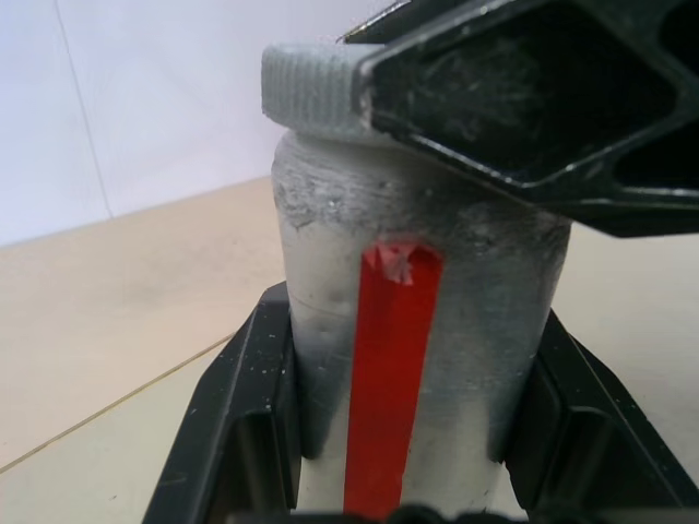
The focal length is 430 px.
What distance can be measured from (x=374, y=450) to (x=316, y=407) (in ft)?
0.039

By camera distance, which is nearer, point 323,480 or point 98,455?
point 323,480

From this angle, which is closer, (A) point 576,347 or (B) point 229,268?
(A) point 576,347

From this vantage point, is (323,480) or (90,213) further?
(90,213)

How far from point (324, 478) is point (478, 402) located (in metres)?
0.032

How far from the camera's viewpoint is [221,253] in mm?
436

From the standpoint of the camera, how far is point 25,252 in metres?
0.459

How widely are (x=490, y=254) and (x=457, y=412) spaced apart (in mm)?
25

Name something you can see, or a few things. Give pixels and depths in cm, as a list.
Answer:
- jar (419, 361): 5.7 cm

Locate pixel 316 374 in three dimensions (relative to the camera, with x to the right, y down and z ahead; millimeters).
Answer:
(-5, 17, 67)

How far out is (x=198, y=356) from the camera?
10.98 inches

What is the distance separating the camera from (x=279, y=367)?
0.065m

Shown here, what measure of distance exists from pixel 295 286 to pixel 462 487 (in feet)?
0.148

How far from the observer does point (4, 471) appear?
0.644 ft

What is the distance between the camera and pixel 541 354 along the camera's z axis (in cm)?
6.8

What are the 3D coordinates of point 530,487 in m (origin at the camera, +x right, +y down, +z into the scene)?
(0.028, 0.035, 0.067)

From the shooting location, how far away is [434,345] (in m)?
0.058

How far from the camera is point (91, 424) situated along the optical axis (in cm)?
22.4
